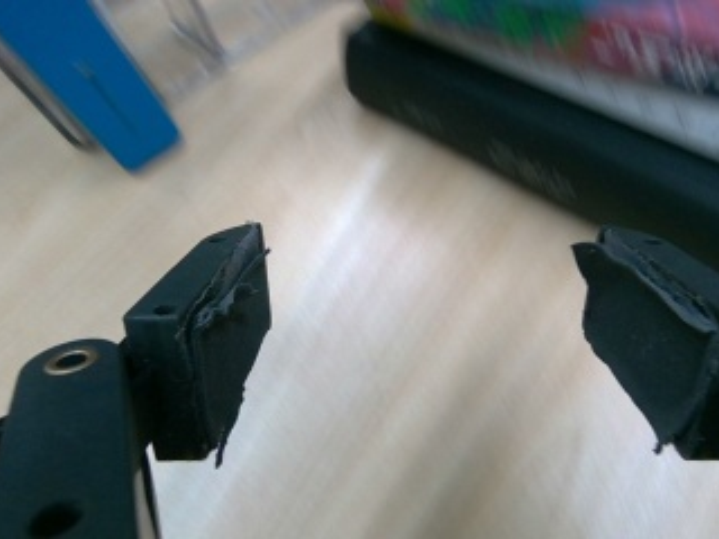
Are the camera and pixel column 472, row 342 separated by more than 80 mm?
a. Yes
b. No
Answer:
a. Yes
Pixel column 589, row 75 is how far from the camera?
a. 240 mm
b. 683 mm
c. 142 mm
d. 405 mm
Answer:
c. 142 mm
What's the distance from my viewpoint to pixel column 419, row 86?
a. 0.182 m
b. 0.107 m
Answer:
a. 0.182 m
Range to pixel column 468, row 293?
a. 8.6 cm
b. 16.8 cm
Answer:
b. 16.8 cm
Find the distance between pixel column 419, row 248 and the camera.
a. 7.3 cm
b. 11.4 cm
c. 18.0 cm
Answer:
c. 18.0 cm
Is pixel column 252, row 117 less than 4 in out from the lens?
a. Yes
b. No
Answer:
b. No
